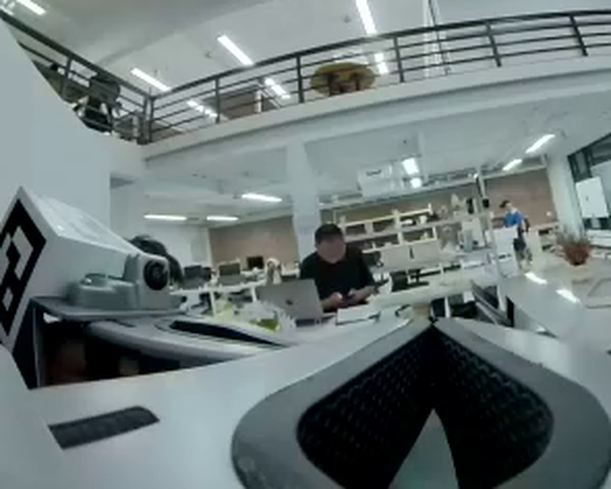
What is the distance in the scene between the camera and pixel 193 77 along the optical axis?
7.227 metres

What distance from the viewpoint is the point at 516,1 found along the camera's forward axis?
9.220ft

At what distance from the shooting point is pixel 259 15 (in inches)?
211.12

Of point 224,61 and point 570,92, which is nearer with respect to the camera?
point 570,92

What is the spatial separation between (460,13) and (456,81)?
141.2 centimetres

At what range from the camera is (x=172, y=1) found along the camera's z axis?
426.8cm

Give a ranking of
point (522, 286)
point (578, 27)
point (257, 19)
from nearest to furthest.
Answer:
point (522, 286) < point (578, 27) < point (257, 19)

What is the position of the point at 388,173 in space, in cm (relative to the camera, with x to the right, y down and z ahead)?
(87.0, -76.3, 332.1)

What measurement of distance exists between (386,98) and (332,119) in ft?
2.237

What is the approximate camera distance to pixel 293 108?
359.3 centimetres

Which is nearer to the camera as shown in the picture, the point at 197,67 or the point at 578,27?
the point at 578,27

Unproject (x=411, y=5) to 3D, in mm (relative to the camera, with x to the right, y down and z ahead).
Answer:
(1697, -4562, 4741)

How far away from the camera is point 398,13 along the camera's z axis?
5.004 metres

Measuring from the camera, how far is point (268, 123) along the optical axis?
373.4 centimetres

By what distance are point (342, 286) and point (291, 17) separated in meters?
5.643

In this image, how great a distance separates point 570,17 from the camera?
95.50 inches

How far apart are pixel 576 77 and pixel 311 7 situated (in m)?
4.888

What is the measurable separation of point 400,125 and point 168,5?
165.73 inches

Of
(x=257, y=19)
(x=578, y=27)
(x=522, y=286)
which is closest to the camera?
(x=522, y=286)

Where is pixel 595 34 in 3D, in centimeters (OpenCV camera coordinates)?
(364.3, -272.5, 232.9)

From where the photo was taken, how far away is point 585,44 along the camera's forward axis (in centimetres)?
242.5

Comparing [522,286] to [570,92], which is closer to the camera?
[522,286]

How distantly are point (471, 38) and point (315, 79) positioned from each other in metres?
2.151
